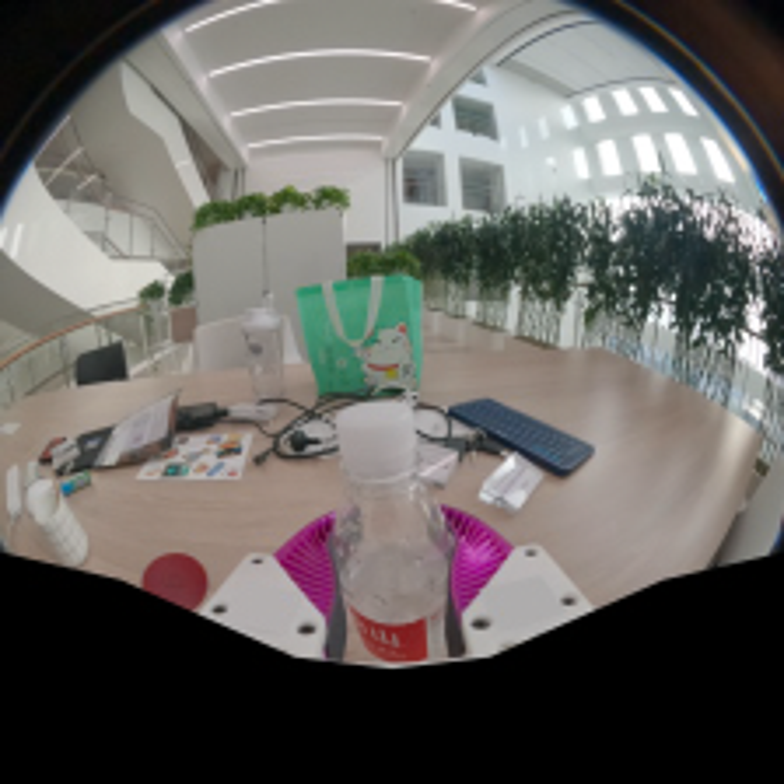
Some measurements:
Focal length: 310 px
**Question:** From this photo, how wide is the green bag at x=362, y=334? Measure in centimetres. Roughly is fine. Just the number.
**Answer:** 24

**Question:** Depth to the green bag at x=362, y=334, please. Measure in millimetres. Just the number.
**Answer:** 605

